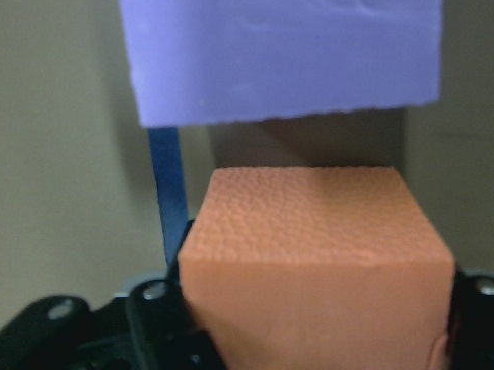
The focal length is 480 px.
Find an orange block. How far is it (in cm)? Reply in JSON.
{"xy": [318, 269], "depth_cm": 10.3}
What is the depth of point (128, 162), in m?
0.152
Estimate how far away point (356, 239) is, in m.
0.110
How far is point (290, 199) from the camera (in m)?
0.130
